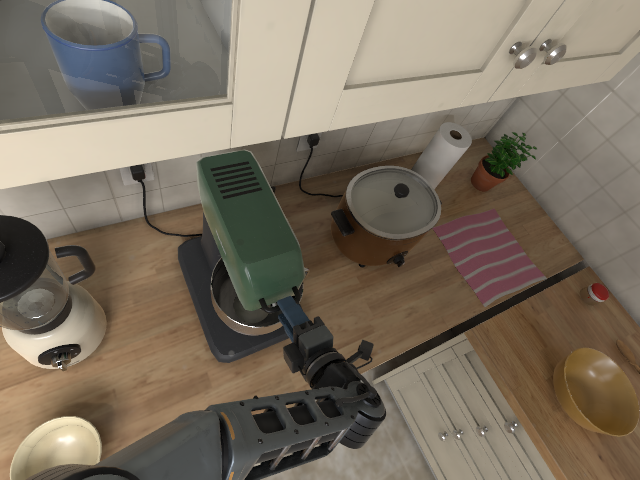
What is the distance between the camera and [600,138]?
4.075 ft

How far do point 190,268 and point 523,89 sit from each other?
32.65 inches

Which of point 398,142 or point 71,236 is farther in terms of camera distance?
point 398,142

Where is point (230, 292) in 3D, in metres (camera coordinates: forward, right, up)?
(0.932, -0.219, -0.129)

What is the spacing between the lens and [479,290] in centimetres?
120.3

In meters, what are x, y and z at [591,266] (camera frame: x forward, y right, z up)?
(1.380, 0.985, -0.096)

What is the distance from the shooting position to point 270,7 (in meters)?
0.343

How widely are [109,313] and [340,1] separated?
0.846 metres

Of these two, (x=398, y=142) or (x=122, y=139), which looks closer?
(x=122, y=139)

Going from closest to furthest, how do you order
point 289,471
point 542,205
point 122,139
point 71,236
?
point 122,139
point 71,236
point 542,205
point 289,471

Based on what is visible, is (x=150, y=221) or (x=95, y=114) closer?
(x=95, y=114)

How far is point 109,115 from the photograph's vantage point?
1.202ft

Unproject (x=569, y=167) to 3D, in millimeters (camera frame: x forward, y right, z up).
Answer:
(1351, 887, 258)

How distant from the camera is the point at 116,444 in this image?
77.9 centimetres

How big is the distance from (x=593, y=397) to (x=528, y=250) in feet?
1.605

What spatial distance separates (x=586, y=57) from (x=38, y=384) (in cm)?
126.4

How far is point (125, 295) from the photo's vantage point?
3.053ft

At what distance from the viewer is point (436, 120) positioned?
1319 millimetres

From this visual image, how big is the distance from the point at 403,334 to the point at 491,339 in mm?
283

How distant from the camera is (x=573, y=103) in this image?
4.210 feet

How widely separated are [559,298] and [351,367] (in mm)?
1035

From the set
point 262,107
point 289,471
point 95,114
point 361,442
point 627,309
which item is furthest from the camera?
point 289,471

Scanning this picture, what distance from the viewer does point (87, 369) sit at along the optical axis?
0.832 m
